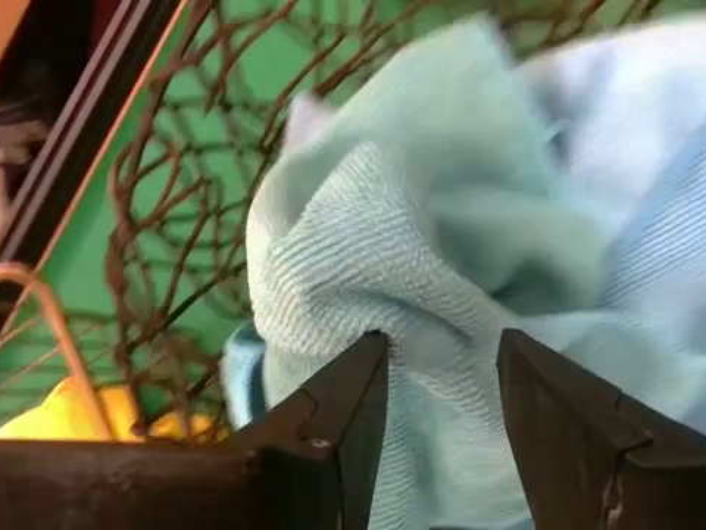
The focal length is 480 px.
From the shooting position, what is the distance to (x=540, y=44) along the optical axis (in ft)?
0.753

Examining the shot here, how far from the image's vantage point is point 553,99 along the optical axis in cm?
16.0

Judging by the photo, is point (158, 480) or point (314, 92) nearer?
point (158, 480)

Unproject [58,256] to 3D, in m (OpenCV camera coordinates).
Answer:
(-0.195, -0.005, 0.328)

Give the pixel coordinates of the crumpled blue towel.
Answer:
[502, 265]

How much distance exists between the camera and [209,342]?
9.14 inches

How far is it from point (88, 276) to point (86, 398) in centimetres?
18.2

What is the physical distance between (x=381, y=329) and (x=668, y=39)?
138mm

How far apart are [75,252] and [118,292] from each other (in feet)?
0.577

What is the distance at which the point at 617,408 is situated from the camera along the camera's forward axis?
64 millimetres

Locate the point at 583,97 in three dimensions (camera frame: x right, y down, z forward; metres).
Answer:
(0.079, -0.057, 0.157)

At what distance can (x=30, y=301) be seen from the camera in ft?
1.079

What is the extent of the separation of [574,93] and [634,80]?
0.019 meters

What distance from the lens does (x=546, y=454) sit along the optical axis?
0.245ft

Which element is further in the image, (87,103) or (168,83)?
(87,103)

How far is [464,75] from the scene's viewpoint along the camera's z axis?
0.153m

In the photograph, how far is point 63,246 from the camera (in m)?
0.327

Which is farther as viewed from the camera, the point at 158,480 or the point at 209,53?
the point at 209,53
